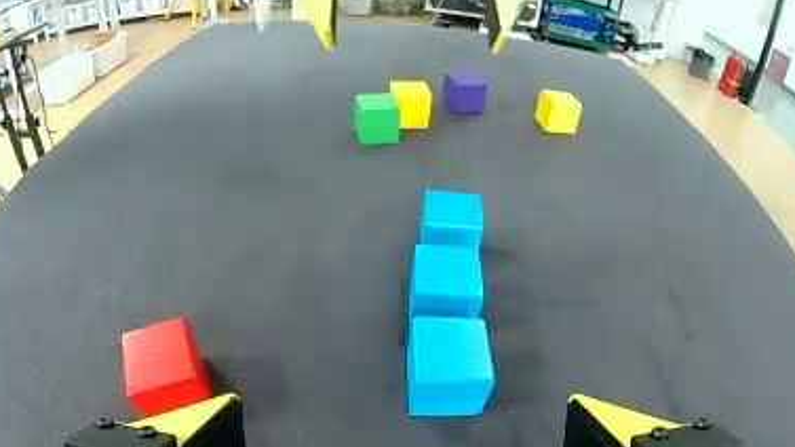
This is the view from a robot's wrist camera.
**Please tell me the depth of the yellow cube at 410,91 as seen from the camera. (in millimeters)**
345 mm.

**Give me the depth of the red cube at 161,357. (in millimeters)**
144 mm.

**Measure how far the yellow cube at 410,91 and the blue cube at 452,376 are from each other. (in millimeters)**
255 mm.

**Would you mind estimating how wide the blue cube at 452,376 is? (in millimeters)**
31 mm.

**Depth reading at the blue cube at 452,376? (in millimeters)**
157 mm.

